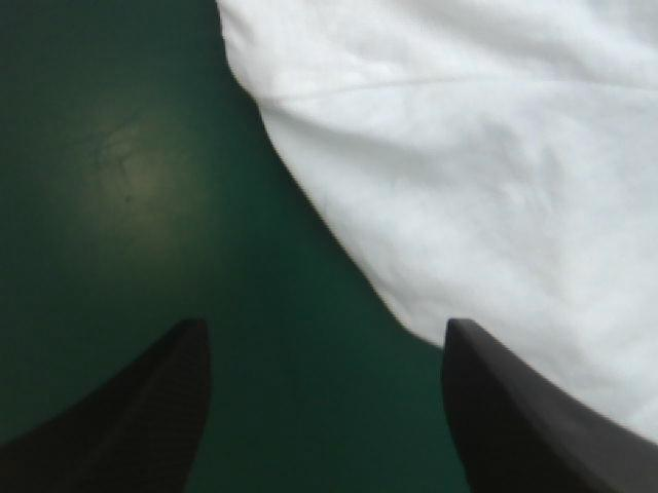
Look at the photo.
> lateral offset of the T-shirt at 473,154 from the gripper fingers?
right 4.7 centimeters
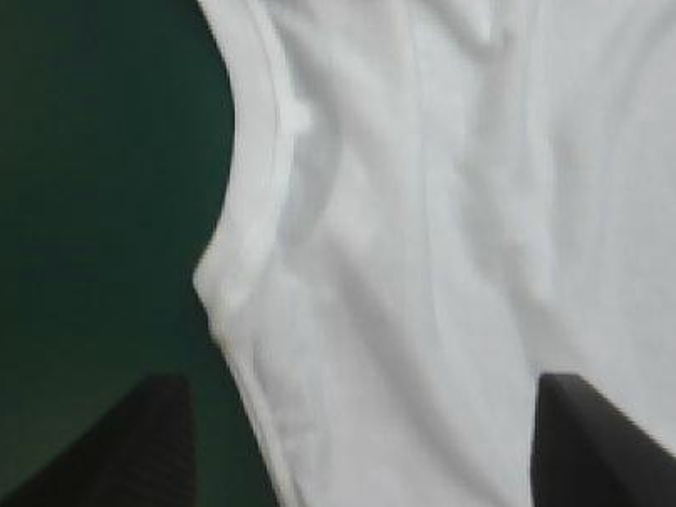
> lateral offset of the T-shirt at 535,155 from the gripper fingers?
right 7.3 centimeters
